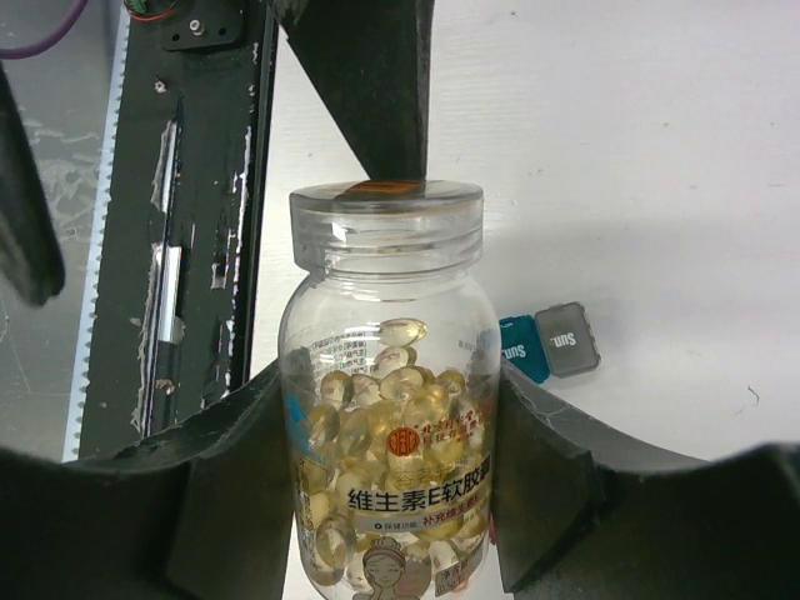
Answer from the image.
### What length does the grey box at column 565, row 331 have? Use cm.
3.9 centimetres

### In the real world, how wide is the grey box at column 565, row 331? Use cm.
2.7 centimetres

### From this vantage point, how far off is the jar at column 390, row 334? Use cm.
8.8 centimetres

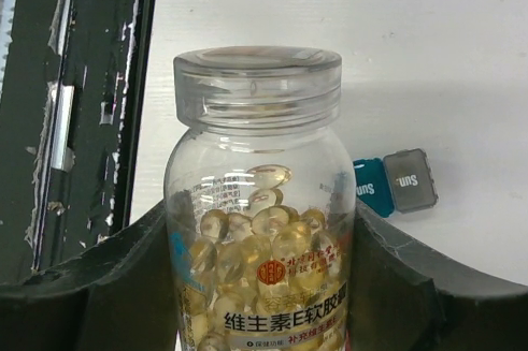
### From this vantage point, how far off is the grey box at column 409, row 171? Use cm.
27.3 centimetres

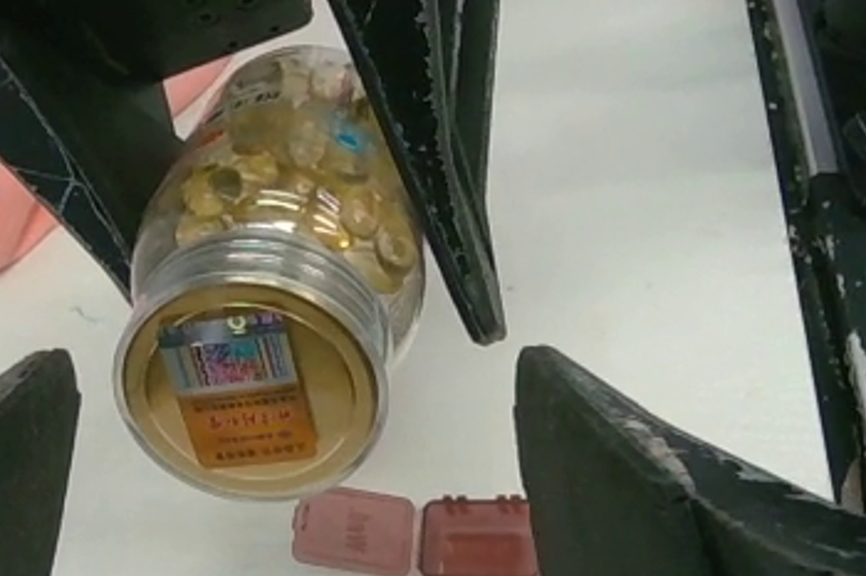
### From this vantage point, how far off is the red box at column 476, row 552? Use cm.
30.3 centimetres

